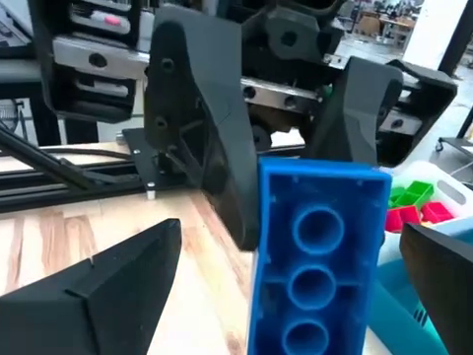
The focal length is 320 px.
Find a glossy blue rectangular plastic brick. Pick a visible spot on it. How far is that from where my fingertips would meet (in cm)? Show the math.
Where the fingertips would meet: pixel (293, 233), depth ≈ 10.9 cm
Glossy blue rectangular plastic brick: pixel (324, 197), depth ≈ 8.0 cm
Forward = object depth - fingertip depth = 8.0 - 10.9 = -2.9 cm
Right of the fingertips ≈ 0.5 cm
Down from the fingertips ≈ -1.4 cm
Distance = √(forward² + right² + down²) = √((-2.9)² + 0.5² + (-1.4)²) = 3.3 cm
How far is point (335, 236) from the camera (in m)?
0.08
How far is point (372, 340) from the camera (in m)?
0.36
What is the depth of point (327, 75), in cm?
15.0
